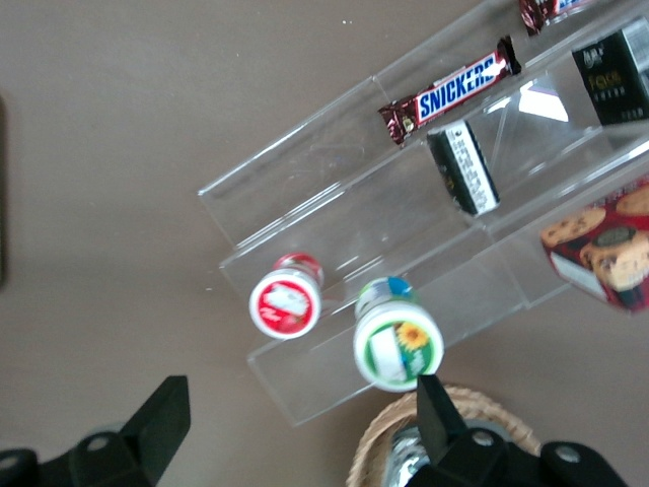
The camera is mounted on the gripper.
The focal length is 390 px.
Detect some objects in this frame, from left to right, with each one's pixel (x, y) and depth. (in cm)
1. clear acrylic tiered shelf: [335, 189], 45.7 cm
2. woven wicker basket: [367, 470], 47.8 cm
3. Snickers candy bar: [402, 117], 40.2 cm
4. Snickers candy bar: [454, 148], 30.5 cm
5. red cookie box: [601, 249], 24.0 cm
6. Snickers candy bar: [614, 69], 29.8 cm

